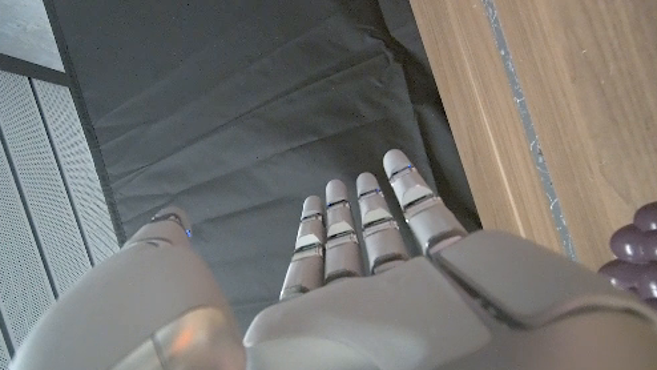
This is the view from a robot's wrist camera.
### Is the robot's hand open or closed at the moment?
The hand is open, with its fingers extended.

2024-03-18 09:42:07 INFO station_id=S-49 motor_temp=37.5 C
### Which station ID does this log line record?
Station S-49

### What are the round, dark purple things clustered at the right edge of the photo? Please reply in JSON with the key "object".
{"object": "grapes"}

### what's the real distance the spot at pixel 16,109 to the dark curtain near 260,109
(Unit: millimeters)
1369 millimetres.

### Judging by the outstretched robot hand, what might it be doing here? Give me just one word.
Reaching

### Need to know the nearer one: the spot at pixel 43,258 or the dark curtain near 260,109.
The dark curtain near 260,109.

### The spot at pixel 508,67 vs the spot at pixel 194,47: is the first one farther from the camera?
No.

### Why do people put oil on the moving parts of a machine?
Oil reduces friction, so the parts move smoothly and wear out more slowly.

